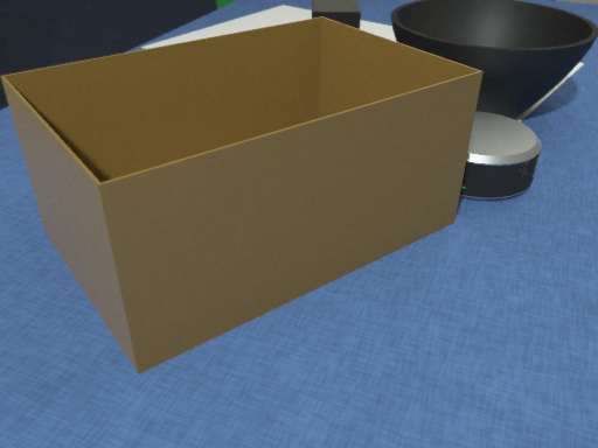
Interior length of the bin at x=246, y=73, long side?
22 centimetres

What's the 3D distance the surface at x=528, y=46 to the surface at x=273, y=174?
40 centimetres

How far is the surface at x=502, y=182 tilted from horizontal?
90 degrees

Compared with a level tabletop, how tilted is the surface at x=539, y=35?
64 degrees

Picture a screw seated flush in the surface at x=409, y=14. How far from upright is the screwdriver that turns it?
74 degrees

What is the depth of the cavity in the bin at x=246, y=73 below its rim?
10 centimetres

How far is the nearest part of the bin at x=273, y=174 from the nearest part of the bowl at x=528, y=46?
8 centimetres

